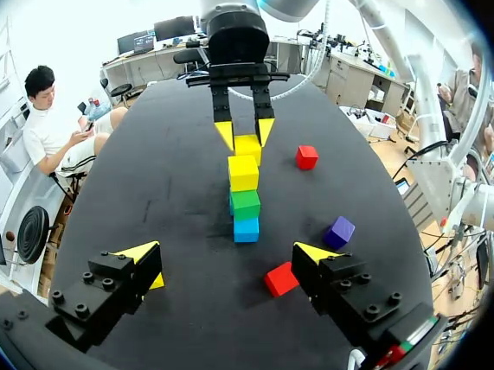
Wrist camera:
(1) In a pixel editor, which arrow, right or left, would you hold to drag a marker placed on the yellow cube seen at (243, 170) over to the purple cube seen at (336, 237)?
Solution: Right.
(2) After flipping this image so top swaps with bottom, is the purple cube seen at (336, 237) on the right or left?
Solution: Right.
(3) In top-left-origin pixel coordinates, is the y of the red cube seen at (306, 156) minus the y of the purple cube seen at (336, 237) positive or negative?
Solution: Negative.
